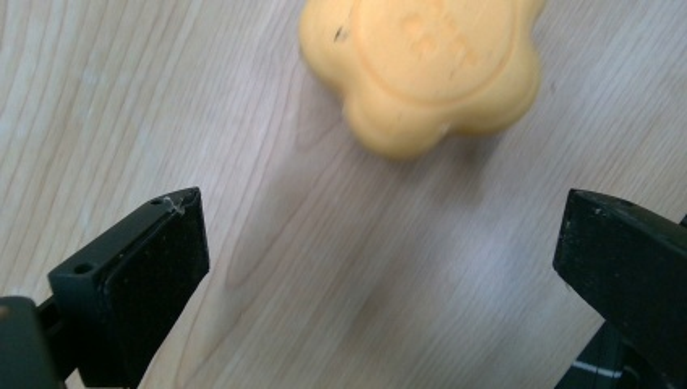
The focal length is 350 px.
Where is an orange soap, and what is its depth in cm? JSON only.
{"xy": [422, 65], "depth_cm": 8.3}
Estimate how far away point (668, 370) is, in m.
0.06
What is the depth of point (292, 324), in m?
0.13
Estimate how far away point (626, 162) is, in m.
0.12
